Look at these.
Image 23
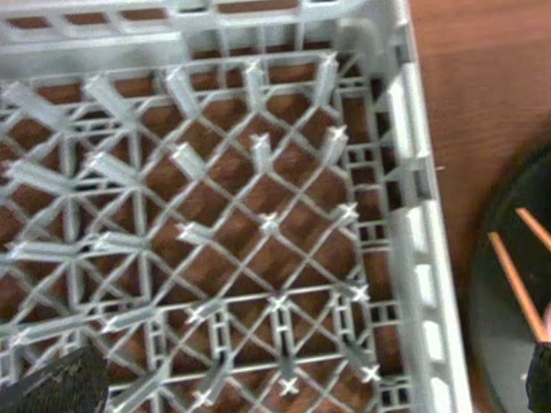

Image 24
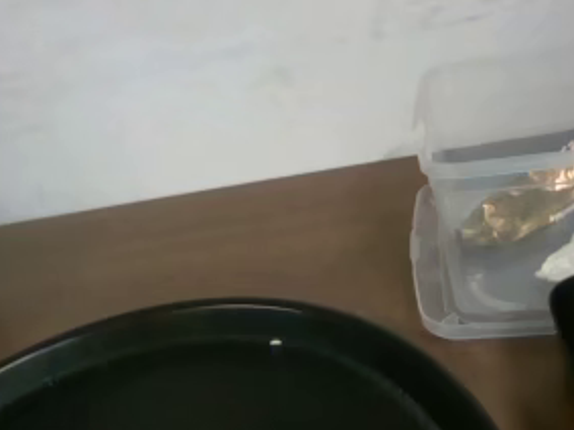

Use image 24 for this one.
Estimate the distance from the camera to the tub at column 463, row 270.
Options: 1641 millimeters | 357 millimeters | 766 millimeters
357 millimeters

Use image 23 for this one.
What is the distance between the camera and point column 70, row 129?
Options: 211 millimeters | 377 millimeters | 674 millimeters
377 millimeters

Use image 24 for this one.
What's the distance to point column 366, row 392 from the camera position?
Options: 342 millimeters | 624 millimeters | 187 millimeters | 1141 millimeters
342 millimeters

